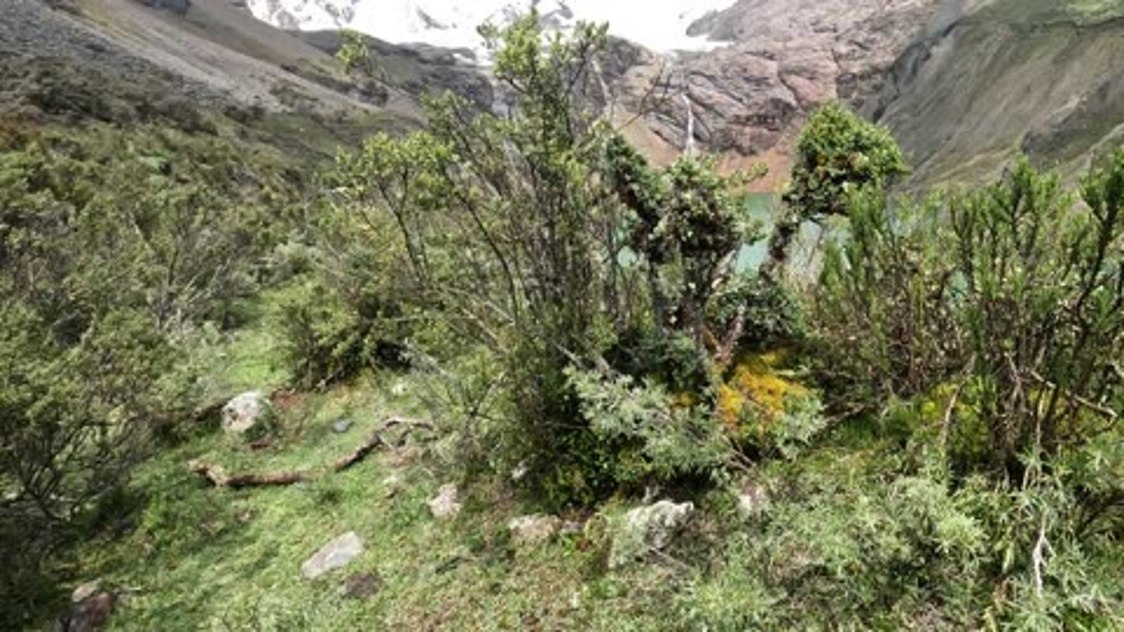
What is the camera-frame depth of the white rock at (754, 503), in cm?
675.6
